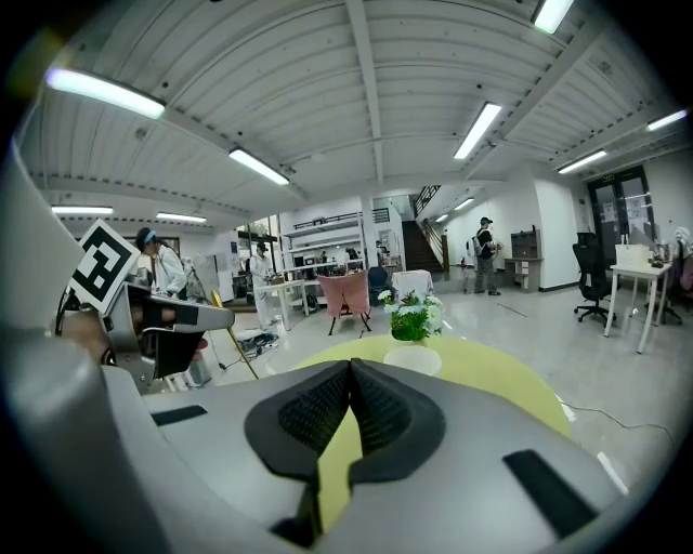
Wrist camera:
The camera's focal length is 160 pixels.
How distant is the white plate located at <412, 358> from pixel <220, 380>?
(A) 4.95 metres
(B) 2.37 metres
(B) 2.37 metres
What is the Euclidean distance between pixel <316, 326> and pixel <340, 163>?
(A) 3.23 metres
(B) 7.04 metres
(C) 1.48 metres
(A) 3.23 metres
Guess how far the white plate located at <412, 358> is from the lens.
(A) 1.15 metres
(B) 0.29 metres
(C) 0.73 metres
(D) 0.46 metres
(B) 0.29 metres
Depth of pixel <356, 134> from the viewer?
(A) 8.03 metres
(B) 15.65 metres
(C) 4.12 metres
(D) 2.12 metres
(D) 2.12 metres
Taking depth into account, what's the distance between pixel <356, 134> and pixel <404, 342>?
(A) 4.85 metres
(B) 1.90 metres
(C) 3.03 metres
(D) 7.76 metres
(C) 3.03 metres
